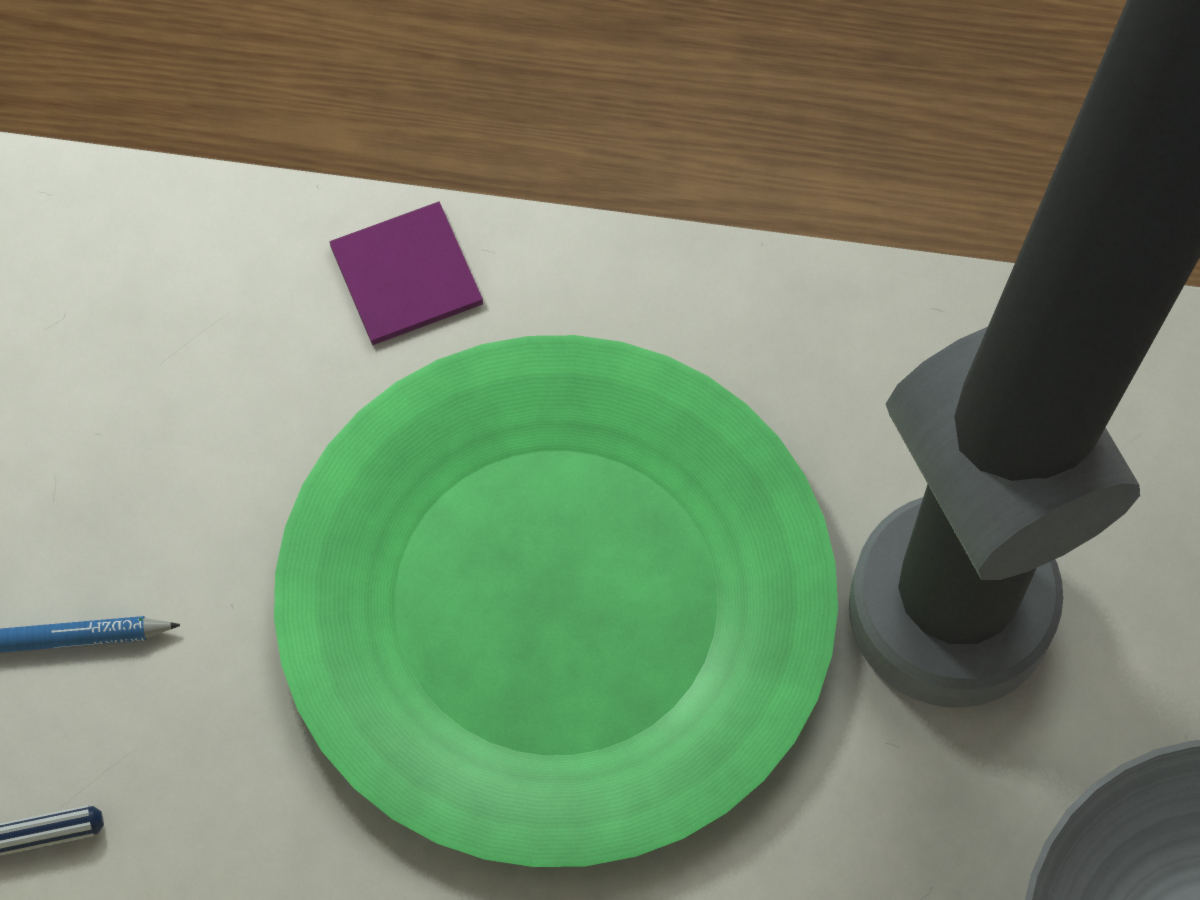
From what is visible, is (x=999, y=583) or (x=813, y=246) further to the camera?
(x=813, y=246)

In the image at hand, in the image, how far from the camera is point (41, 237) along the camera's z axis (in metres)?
1.36

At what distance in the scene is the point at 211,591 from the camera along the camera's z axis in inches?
50.90

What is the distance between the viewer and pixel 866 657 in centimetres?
127.5

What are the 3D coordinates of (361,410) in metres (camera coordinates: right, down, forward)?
(-0.114, -0.019, 1.311)

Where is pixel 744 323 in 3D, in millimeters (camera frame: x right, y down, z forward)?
(71, -62, 1348)

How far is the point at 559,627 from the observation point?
1283mm

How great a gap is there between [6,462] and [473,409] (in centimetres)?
22.6

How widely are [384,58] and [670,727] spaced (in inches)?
40.19

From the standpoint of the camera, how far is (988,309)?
1352mm

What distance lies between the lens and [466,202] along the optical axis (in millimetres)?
1373

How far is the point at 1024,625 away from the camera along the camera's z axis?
4.108ft

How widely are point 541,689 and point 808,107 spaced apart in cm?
97.4

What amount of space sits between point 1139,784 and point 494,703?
0.29 m

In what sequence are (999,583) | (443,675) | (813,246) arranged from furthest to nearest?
(813,246), (443,675), (999,583)

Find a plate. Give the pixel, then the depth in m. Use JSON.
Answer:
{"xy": [555, 601], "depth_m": 1.288}

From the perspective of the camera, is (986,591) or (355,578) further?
(355,578)

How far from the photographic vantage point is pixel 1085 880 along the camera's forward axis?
1225 mm
